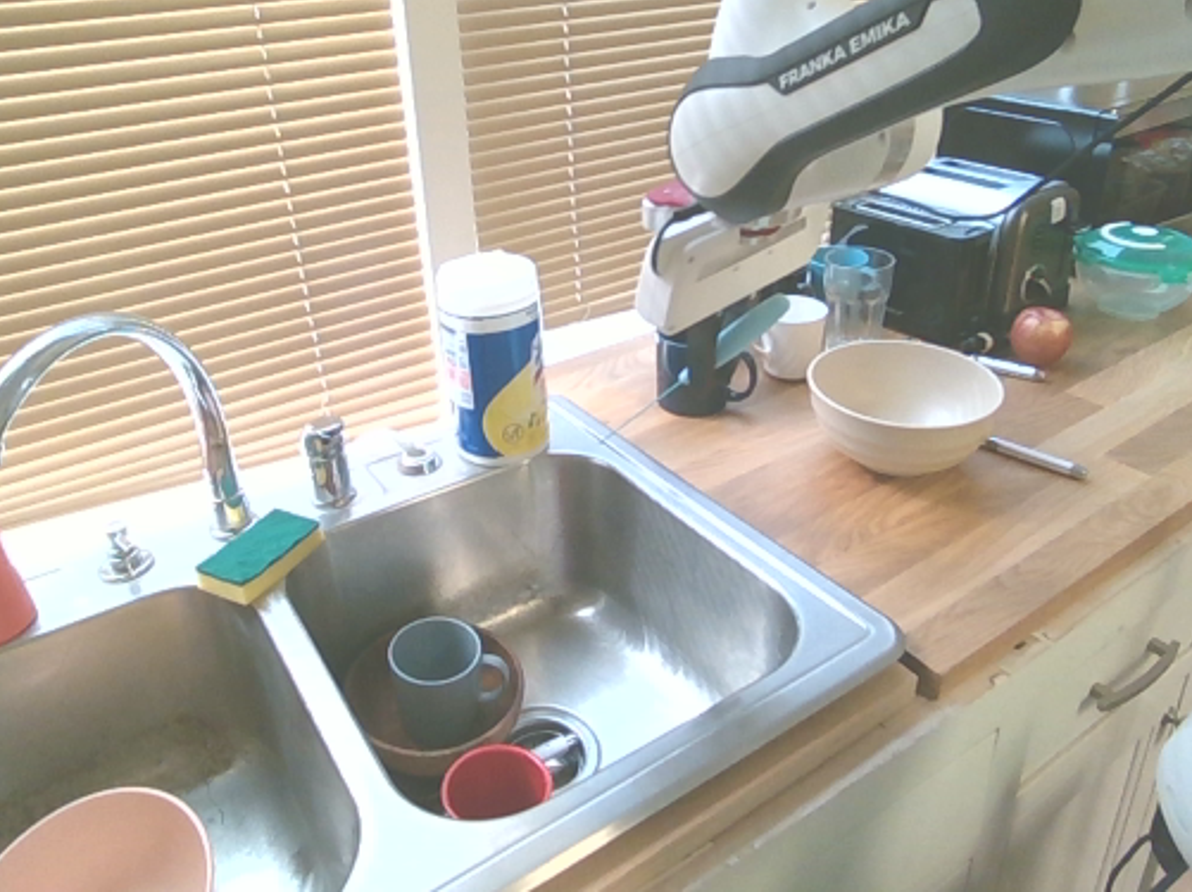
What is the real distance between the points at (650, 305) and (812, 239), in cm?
18.1
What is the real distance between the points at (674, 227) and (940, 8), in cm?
27.6
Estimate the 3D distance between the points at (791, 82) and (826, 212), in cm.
30.0
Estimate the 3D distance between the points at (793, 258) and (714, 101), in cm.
27.6
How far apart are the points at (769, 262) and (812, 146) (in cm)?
26.7
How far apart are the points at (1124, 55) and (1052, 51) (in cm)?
3.0
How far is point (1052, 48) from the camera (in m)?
0.413
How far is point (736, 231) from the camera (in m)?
0.713
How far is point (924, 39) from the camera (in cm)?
44.2
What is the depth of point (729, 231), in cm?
70.7
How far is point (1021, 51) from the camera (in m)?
0.414
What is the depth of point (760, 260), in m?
0.755
